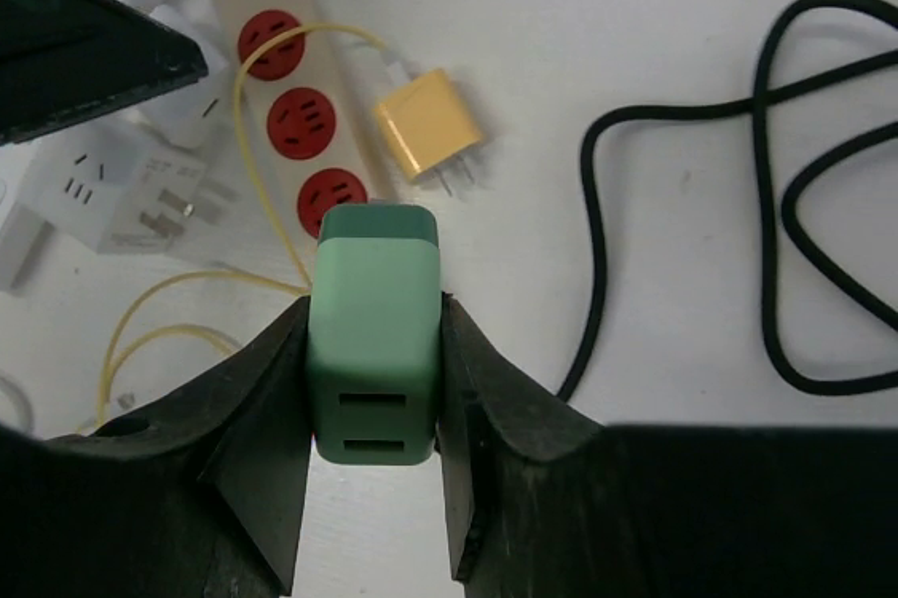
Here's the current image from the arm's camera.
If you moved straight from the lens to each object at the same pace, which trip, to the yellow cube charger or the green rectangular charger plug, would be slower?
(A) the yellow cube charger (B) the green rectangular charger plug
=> (A) the yellow cube charger
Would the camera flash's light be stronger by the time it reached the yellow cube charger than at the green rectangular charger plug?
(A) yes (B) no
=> (B) no
